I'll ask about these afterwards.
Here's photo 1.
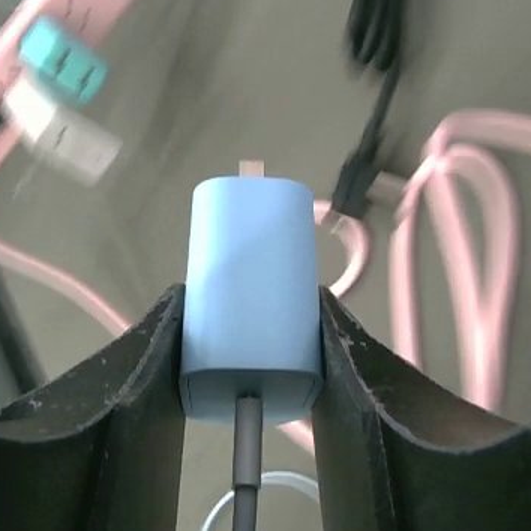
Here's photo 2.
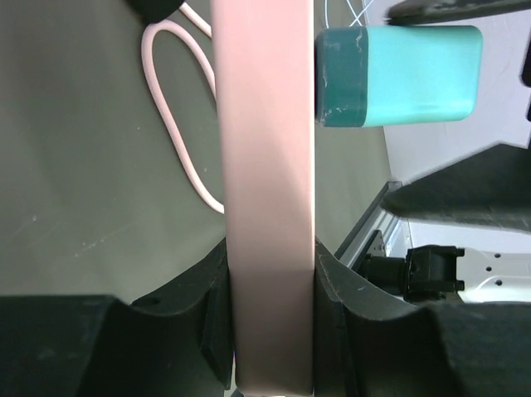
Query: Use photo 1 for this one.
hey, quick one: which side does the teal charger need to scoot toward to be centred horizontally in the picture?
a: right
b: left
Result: a: right
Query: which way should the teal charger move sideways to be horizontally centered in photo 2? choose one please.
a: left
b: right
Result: a: left
